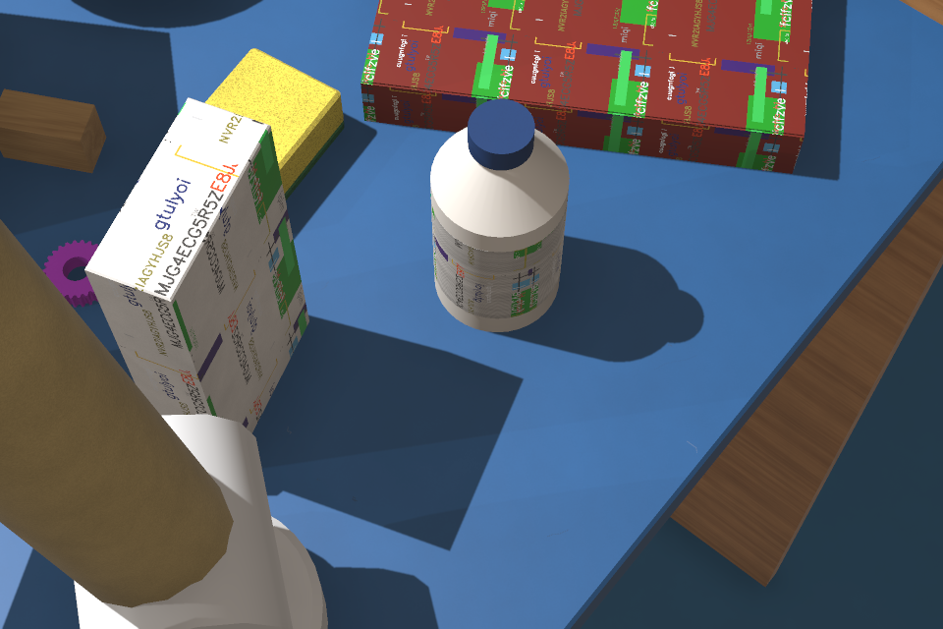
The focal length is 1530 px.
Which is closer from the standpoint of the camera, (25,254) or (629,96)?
(25,254)

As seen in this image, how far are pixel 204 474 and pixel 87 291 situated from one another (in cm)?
24.3

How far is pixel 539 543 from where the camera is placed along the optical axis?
73.2 centimetres

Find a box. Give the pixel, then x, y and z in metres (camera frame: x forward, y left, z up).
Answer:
(204, 270), at (0.619, 0.108, 0.018)

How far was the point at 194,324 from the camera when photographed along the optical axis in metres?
0.630

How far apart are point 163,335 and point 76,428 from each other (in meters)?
0.178

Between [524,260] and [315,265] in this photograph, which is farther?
[315,265]

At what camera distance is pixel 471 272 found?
737mm

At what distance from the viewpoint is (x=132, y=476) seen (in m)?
0.495

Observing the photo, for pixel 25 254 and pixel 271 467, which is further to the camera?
pixel 271 467

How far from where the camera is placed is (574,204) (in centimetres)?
82.2

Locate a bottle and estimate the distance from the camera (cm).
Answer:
[498, 219], 69.9 cm

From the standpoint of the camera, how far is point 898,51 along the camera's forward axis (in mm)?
871

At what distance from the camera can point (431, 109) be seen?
2.721 ft

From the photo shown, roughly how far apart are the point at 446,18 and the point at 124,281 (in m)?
0.307

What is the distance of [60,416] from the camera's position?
1.453 ft

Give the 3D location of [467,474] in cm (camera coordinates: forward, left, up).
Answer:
(74.9, 0.2, -7.8)

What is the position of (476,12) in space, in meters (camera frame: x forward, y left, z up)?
(0.840, -0.003, 0.166)

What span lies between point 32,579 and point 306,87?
0.951 ft
